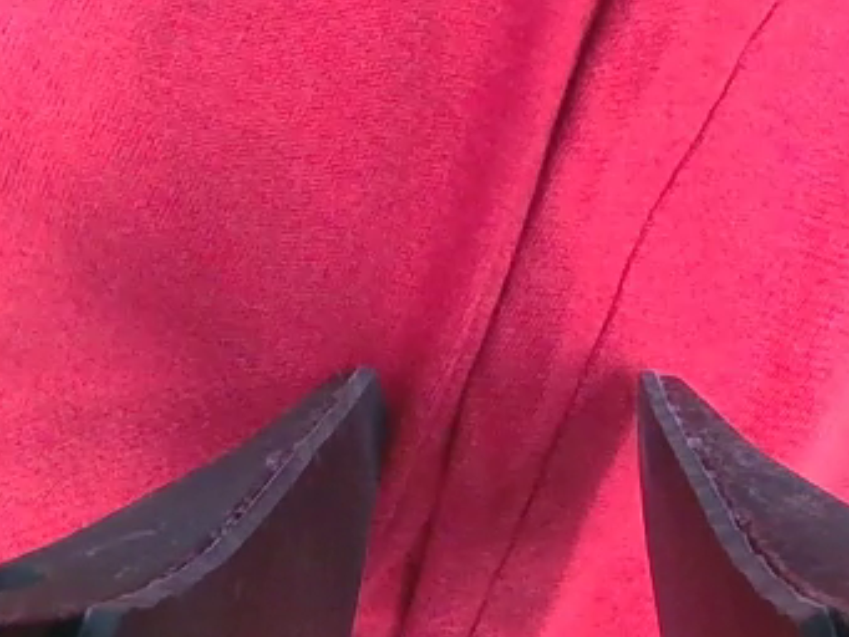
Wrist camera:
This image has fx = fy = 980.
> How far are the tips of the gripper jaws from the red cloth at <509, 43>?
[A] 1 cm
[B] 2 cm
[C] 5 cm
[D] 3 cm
C
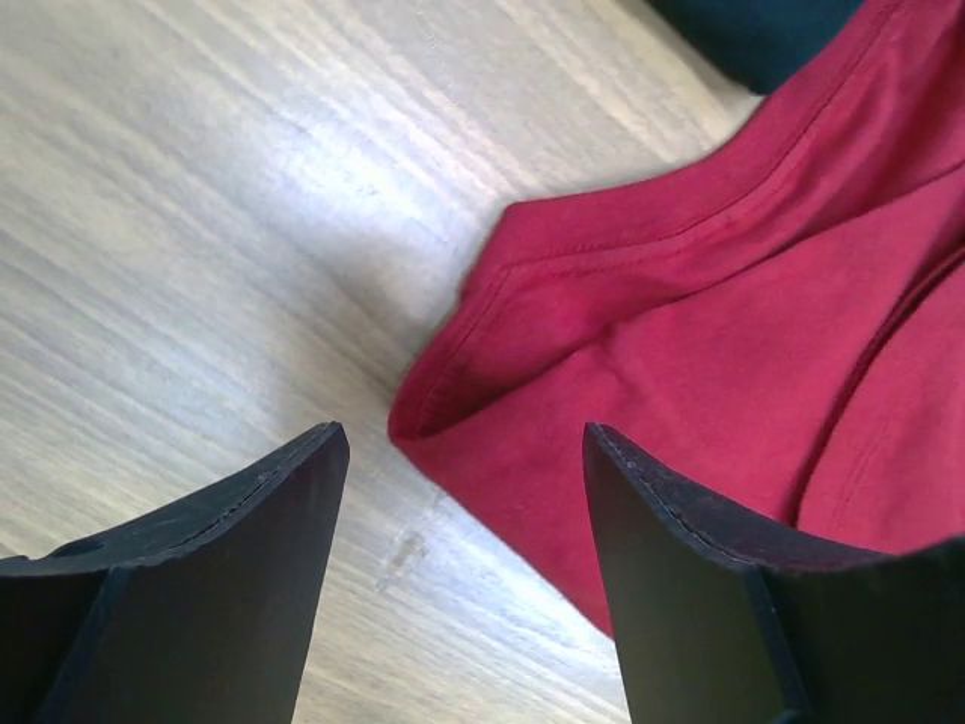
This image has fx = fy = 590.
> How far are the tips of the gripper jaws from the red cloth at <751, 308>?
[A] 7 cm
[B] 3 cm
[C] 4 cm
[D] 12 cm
D
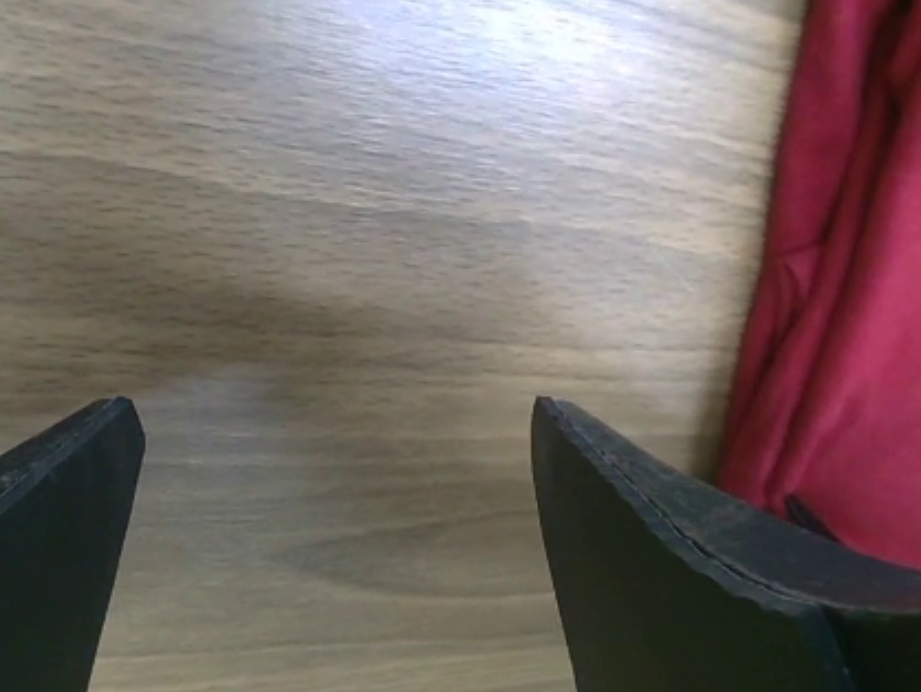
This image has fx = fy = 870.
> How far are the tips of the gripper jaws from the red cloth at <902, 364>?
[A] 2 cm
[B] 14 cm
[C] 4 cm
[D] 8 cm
B
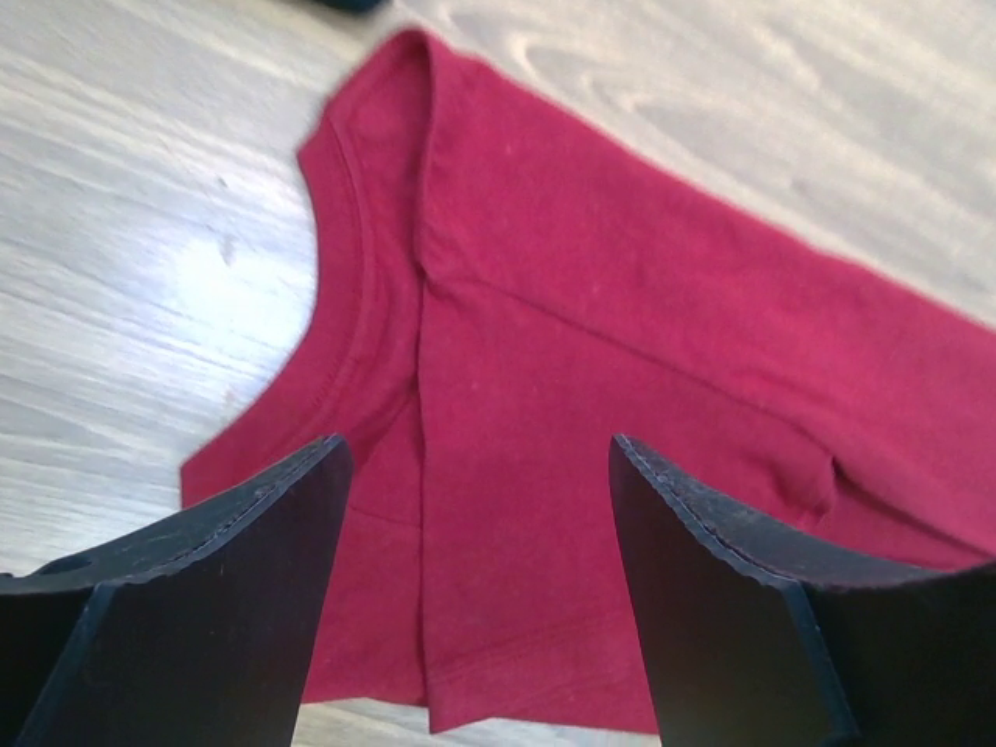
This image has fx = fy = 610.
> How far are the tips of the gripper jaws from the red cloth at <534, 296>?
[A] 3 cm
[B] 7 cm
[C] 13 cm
C
